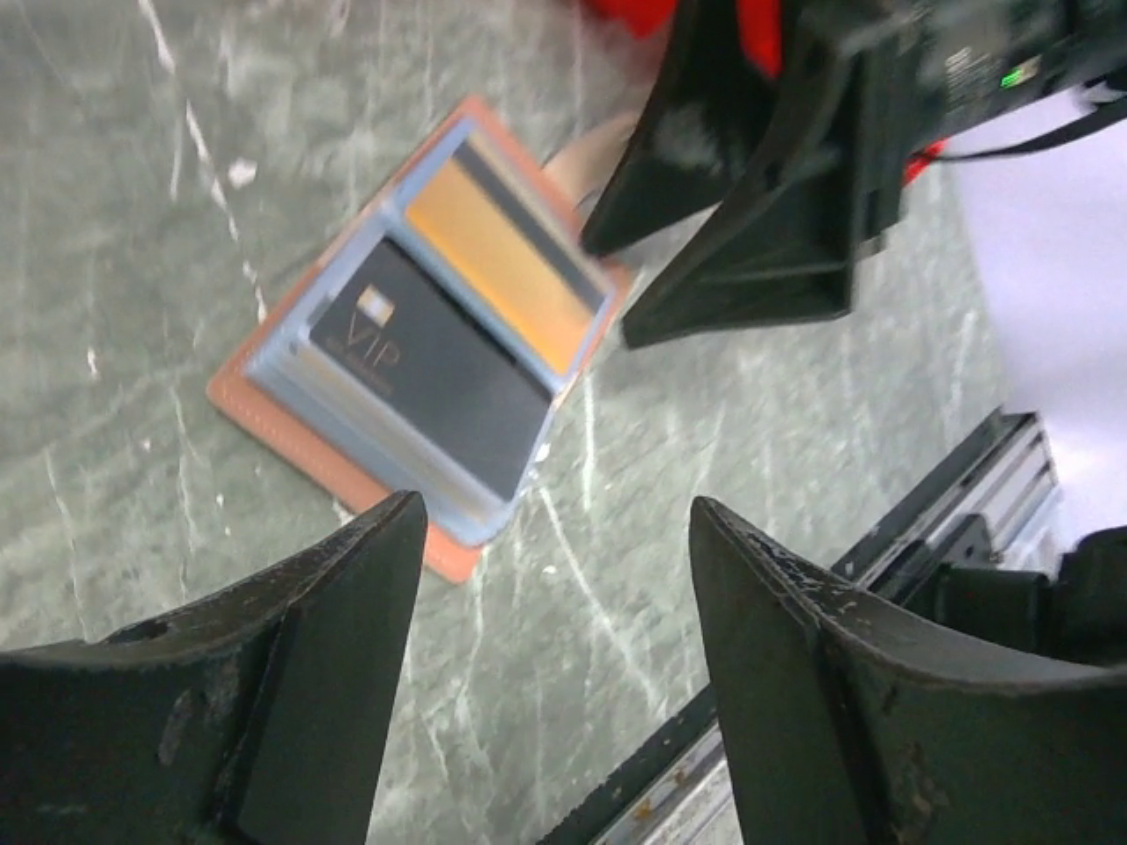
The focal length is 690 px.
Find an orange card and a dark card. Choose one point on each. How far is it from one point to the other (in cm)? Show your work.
Orange card: pixel (502, 256), depth ≈ 26.0 cm
Dark card: pixel (432, 361), depth ≈ 22.6 cm
Gap in the image plane ≈ 4.8 cm
Depth gap = 26.0 - 22.6 = 3.4 cm
Straight-line distance = √(gap in the image plane² + depth gap²) = √(4.8² + 3.4²) = 5.9 cm
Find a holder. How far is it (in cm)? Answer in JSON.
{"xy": [291, 414], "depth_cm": 21.0}
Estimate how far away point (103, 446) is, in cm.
18.4
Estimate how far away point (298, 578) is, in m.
0.10
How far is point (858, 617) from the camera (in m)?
0.08
